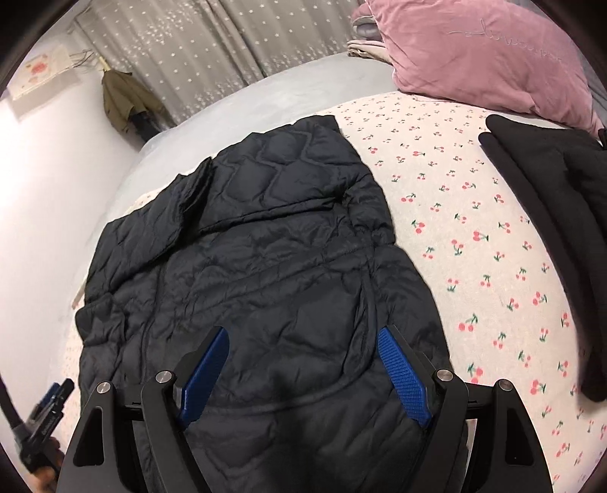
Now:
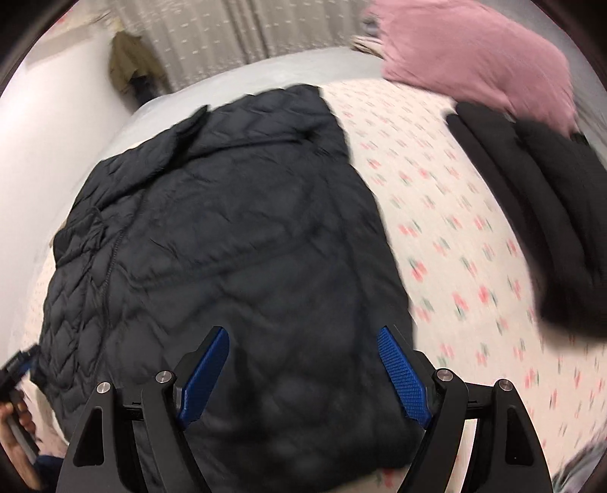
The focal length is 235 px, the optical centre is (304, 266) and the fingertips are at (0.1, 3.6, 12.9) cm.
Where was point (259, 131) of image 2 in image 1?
[277, 197]
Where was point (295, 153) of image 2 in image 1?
[326, 228]
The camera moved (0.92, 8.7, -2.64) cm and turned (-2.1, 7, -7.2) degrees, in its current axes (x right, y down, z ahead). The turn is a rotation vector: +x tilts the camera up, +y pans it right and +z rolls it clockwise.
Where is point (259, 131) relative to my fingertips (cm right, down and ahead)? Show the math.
In image 1: (277, 197)
Lens distortion: too large to triangulate
Depth ≈ 27.2 cm
Right of the camera ≈ -6.1 cm
Down from the camera ≈ -18.0 cm
From the fingertips = (right, down, depth) - fingertips = (-6.1, -18.0, 27.2) - (0.1, 3.6, 12.9) = (-6.2, -21.6, 14.3) cm
Would the fingertips close on that exact spot? no
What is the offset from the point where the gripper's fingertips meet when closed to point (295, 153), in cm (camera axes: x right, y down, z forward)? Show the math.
In image 1: (326, 228)
Lens distortion: too large to triangulate
Depth ≈ 25.1 cm
Right of the camera ≈ -1.1 cm
Down from the camera ≈ -13.2 cm
From the fingertips = (right, down, depth) - fingertips = (-1.1, -13.2, 25.1) - (0.1, 3.6, 12.9) = (-1.2, -16.8, 12.2) cm
Would the fingertips close on that exact spot? no
